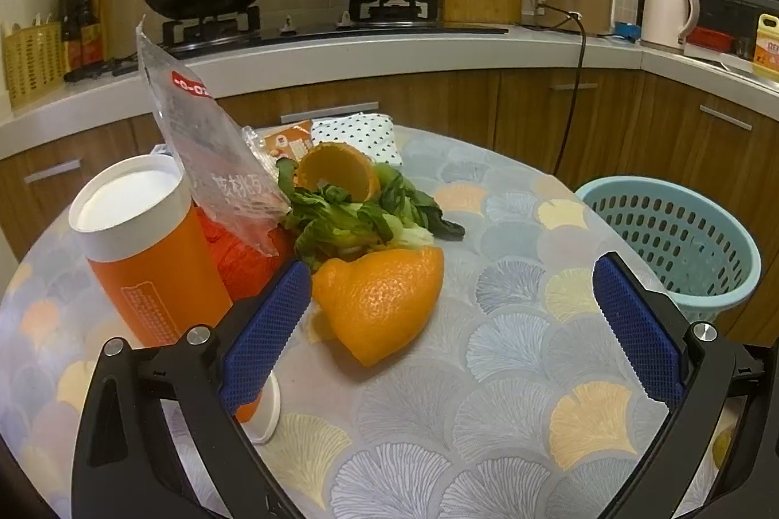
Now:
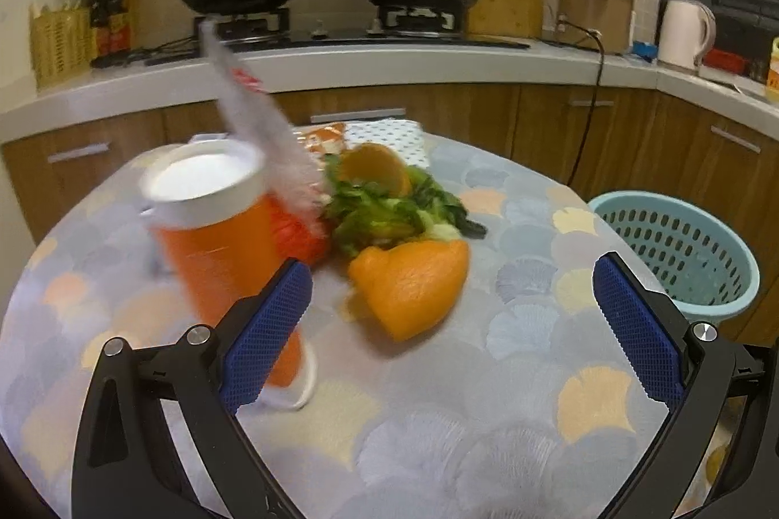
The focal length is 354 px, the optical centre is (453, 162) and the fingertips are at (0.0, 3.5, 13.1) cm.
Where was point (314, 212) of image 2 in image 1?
[270, 223]
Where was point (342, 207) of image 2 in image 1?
[301, 216]
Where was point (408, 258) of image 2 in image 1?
[374, 270]
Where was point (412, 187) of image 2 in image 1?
[380, 188]
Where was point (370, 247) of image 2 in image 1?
[333, 259]
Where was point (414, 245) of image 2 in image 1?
[380, 255]
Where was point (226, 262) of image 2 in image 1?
[154, 298]
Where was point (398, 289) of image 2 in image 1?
[362, 307]
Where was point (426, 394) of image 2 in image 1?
[402, 423]
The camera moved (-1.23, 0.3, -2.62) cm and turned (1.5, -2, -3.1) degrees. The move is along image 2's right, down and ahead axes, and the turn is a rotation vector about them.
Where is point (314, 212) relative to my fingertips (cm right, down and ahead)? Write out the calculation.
Match in image 1: (270, 223)
Lens distortion: too large to triangulate
Estimated depth ≈ 20.3 cm
Right of the camera ≈ -8.5 cm
Down from the camera ≈ 3.1 cm
From the fingertips = (right, down, depth) - fingertips = (-8.5, 3.1, 20.3) - (0.0, 3.5, 13.1) = (-8.5, -0.4, 7.2) cm
Would closing now pinch that exact spot? no
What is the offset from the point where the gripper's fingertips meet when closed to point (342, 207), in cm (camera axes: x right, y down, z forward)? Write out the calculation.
Match in image 1: (301, 216)
Lens distortion: too large to triangulate
Estimated depth ≈ 22.4 cm
Right of the camera ≈ -7.3 cm
Down from the camera ≈ 3.0 cm
From the fingertips = (right, down, depth) - fingertips = (-7.3, 3.0, 22.4) - (0.0, 3.5, 13.1) = (-7.3, -0.5, 9.3) cm
Would closing now pinch that exact spot? no
